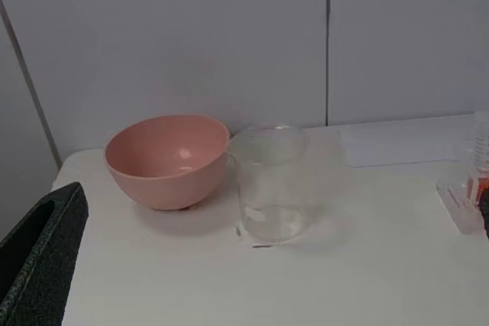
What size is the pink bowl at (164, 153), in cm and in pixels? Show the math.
Real size ≈ 13.7 cm
Edge pixels: (106, 162), (225, 162)
Size in pixels = 225 - 106 = 119 px
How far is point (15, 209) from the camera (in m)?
0.846
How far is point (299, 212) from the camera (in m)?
0.566
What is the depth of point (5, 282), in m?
0.087
